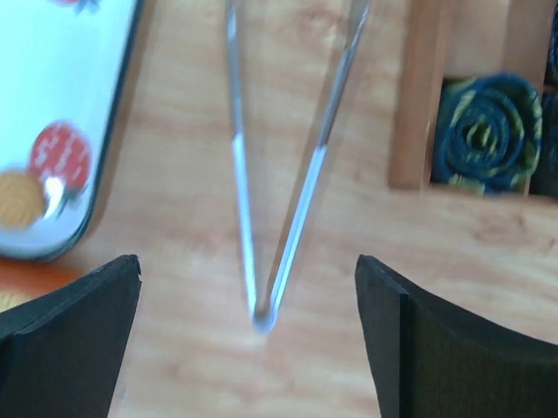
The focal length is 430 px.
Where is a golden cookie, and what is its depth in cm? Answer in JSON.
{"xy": [11, 193], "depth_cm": 29.5}
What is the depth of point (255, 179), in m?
0.333
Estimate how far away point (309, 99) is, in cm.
33.6
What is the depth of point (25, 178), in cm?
29.6
